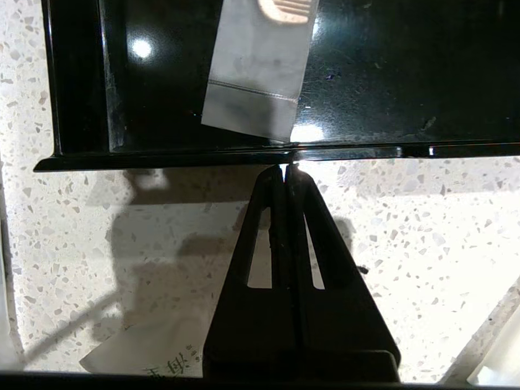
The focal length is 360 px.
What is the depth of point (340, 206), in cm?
17.4
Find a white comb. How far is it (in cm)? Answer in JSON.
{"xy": [276, 7], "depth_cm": 15.0}
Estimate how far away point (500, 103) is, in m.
0.16
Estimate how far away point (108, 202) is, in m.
0.17
